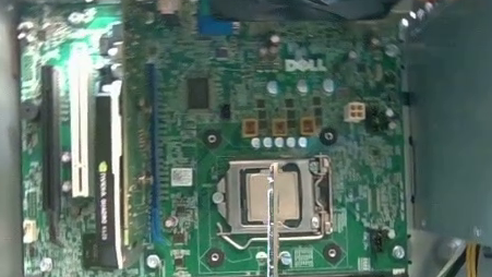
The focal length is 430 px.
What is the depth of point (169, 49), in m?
0.277
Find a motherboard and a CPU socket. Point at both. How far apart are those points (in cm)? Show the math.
Motherboard: pixel (164, 108), depth: about 27.6 cm
CPU socket: pixel (302, 183), depth: about 27.3 cm
Offset in the image plane: about 10.0 cm
Depth offset = 27.6 - 27.3 = 0.3 cm
Total distance = sqrt(offset in the image plane^2 + depth offset^2) = sqrt(10.0^2 + 0.3^2) = 10.0 cm
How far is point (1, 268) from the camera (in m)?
0.248
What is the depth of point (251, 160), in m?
0.272
